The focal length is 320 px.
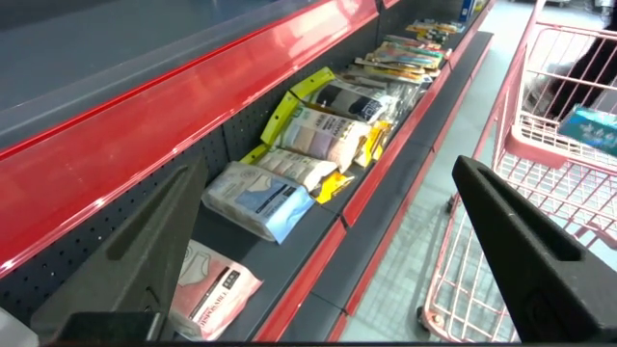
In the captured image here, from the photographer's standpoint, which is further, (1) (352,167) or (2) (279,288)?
(1) (352,167)

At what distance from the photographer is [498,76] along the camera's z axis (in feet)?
6.680

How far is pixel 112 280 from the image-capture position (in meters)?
0.074

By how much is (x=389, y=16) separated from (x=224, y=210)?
1.076m

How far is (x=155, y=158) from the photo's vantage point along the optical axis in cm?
17.7

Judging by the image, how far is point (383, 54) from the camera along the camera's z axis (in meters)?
1.139

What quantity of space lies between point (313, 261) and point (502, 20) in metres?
2.981

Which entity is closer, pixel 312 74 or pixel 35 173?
pixel 35 173

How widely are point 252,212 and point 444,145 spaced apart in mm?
1276

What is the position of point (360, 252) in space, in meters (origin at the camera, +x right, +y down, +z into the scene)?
(0.165, 0.231, 1.036)

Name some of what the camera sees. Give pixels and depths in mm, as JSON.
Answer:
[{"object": "shelf", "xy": [241, 63], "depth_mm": 217}]

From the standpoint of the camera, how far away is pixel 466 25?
141.0cm

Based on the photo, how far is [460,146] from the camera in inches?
62.07

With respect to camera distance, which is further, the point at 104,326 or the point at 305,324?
the point at 305,324

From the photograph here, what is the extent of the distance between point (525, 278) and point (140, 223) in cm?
11.0

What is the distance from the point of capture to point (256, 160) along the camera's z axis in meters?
0.764

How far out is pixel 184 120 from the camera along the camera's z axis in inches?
7.46

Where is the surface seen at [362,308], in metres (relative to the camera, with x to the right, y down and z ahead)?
(0.170, 0.412, 1.029)
